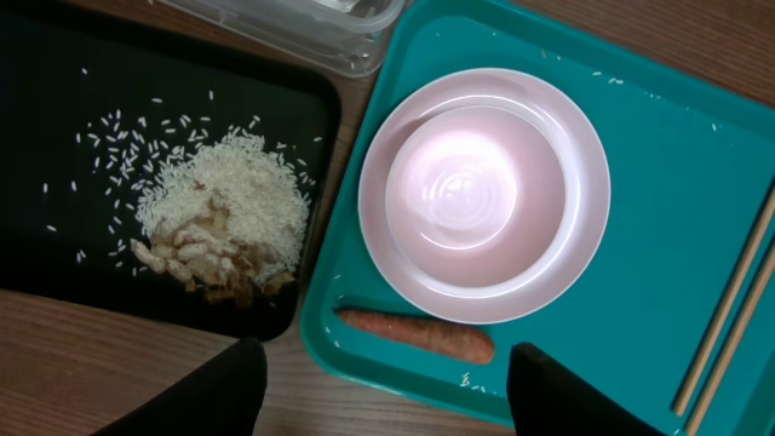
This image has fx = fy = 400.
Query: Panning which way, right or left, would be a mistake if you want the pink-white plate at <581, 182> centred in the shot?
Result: Left.
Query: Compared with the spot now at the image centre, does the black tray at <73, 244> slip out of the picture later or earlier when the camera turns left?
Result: Later.
